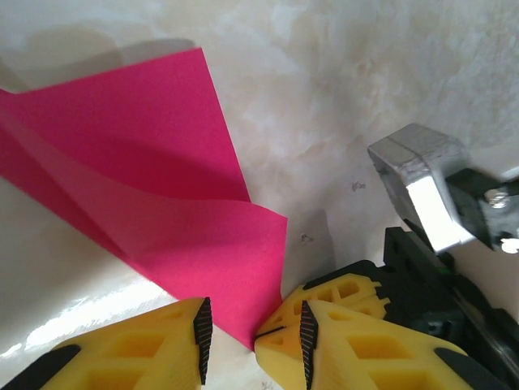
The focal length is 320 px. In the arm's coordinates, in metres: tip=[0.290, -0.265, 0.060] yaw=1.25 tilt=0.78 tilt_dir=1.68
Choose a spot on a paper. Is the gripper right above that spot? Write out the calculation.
Paper: pixel (163, 180)
Where the gripper would land: (188, 274)
Offset right in the picture ≈ -0.007 m
Offset up in the picture ≈ 0.037 m
Picture right, in the arm's axes = (cos(yaw), sin(yaw)) = (cos(1.25), sin(1.25)) = (0.315, 0.949)
Picture up, in the arm's axes = (-sin(yaw), cos(yaw)) = (-0.949, 0.315)
Move = offset right × picture right + offset up × picture up = -0.007 × (0.315, 0.949) + 0.037 × (-0.949, 0.315) = (-0.037, 0.005) m
Goal = tip + move = (0.290, -0.265) + (-0.037, 0.005) = (0.253, -0.260) m
Length of the move = √((-0.037)² + 0.005²) = 0.037 m
Lined up (within 0.02 m)? 0.037 ≥ 0.02, so no
